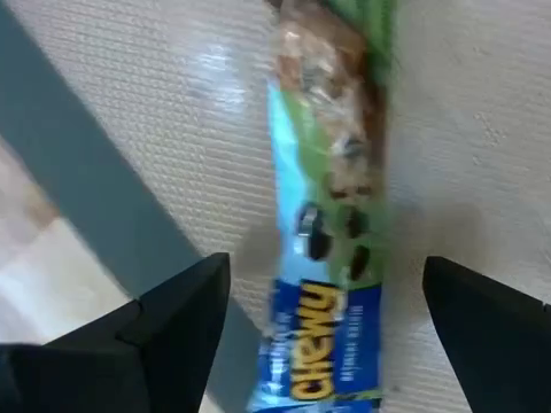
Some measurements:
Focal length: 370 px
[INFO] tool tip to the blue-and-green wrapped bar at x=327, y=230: 16 mm
